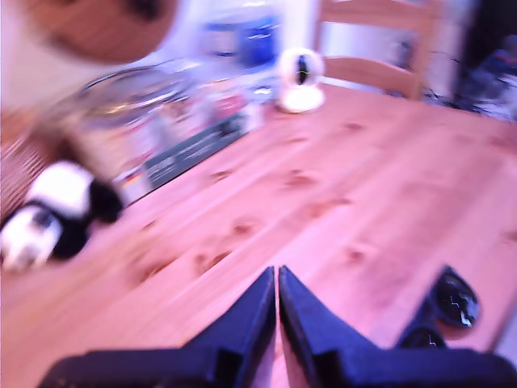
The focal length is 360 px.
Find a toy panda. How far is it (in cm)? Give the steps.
Location: (65, 198)
Edges: (27, 192), (78, 251)
Size in the image = sqrt((78 - 27)**2 + (251 - 192)**2) = 78 px
True size ~ 10.7 cm
Distance from the camera = focal length * true size / size in the image = 360 * 10.7 / 78 = 49.4 cm
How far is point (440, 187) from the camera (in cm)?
51.3
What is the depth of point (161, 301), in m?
0.402
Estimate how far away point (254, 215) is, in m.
0.505
